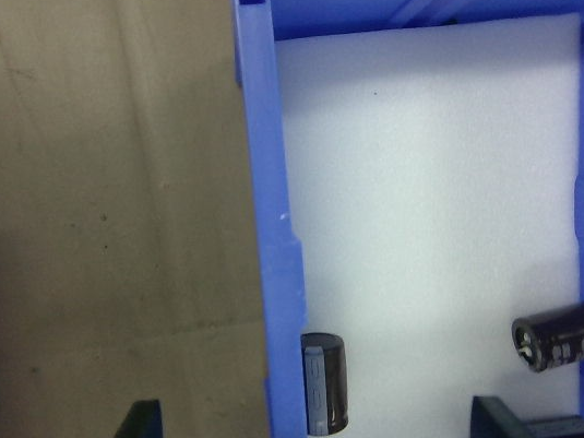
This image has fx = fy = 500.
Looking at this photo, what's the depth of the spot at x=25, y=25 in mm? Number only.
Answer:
277
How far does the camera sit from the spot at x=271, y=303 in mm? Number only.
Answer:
170
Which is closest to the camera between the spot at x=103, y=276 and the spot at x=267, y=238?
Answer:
spot at x=267, y=238
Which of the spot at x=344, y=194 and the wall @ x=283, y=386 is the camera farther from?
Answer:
spot at x=344, y=194
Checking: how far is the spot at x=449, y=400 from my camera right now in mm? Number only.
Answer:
308
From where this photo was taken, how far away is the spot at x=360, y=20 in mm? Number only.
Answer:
262
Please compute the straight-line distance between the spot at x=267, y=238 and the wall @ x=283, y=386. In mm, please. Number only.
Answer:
53
